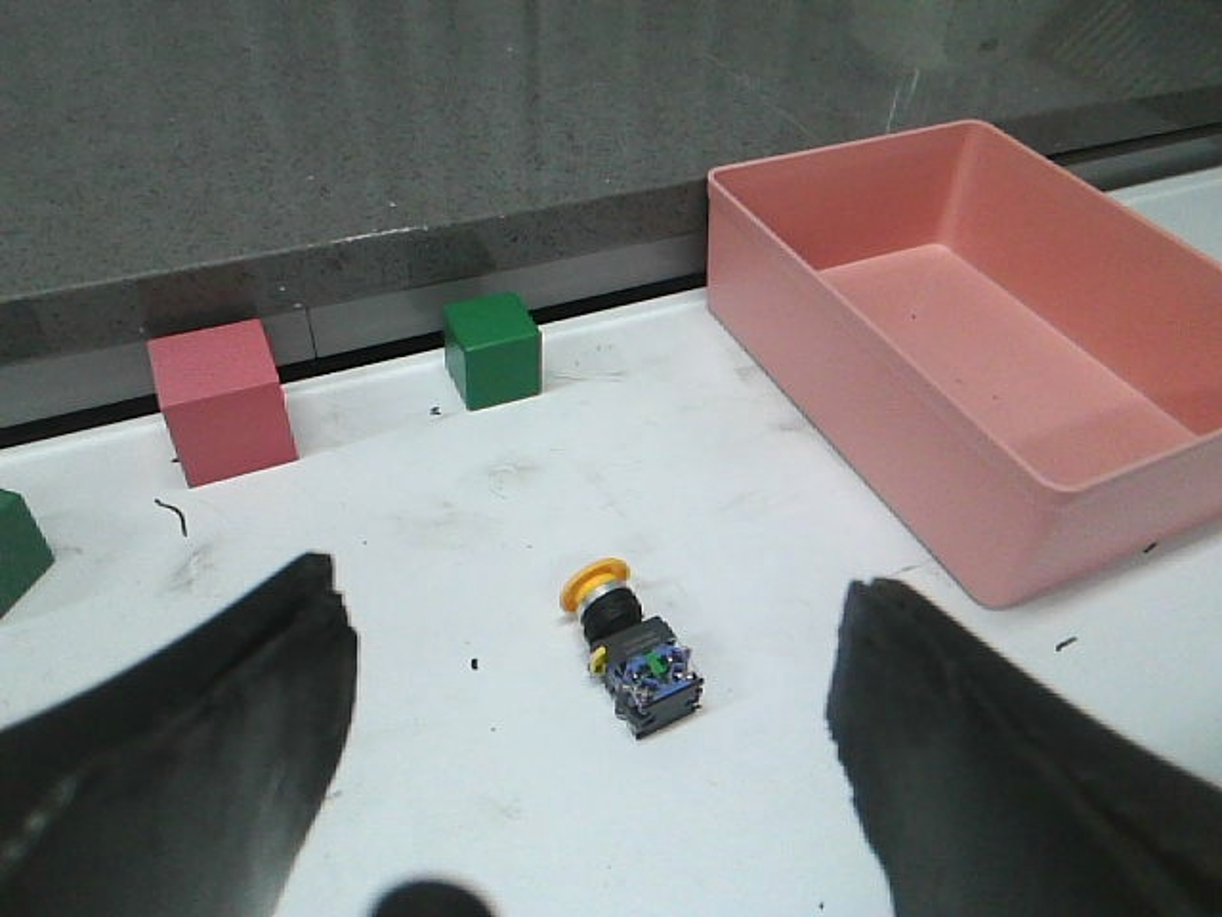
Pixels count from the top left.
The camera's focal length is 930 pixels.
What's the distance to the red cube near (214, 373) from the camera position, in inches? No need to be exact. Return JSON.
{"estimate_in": 20}

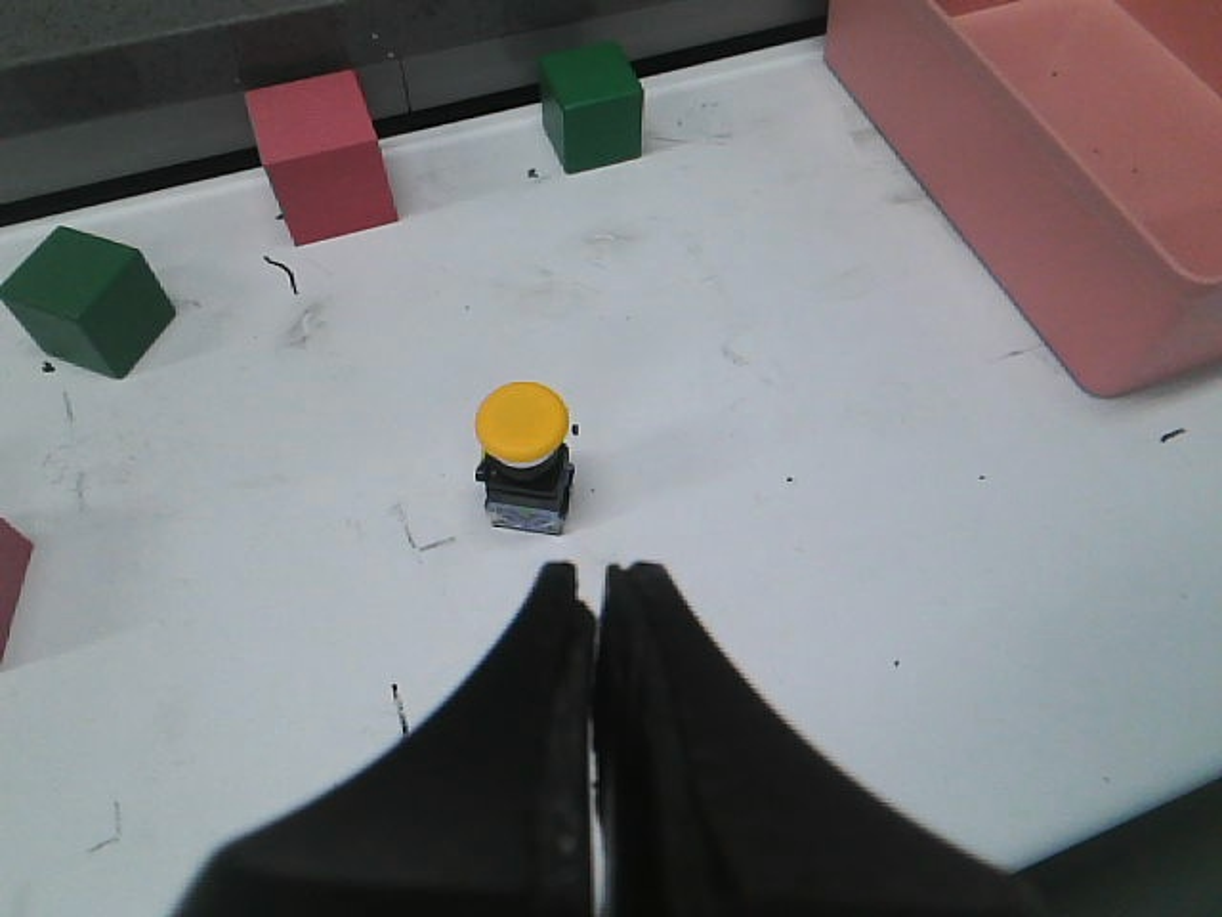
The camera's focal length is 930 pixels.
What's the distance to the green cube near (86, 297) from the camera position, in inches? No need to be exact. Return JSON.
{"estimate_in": 17}

